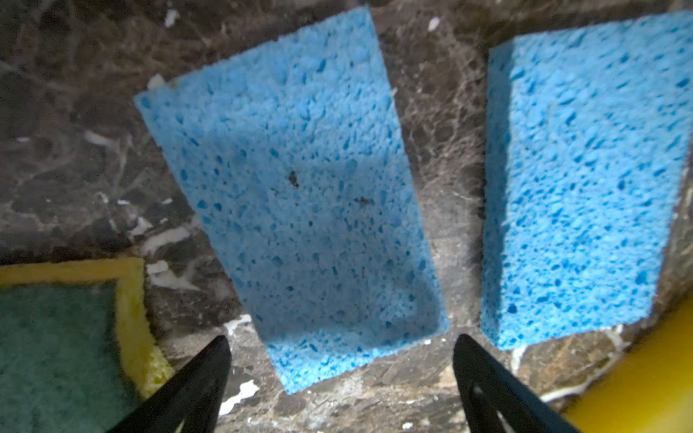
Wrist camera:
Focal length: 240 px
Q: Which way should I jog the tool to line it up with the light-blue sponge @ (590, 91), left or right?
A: right
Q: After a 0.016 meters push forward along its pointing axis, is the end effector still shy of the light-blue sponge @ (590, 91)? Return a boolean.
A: true
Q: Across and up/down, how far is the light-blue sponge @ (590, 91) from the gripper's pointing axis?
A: right 0.091 meters, then up 0.084 meters
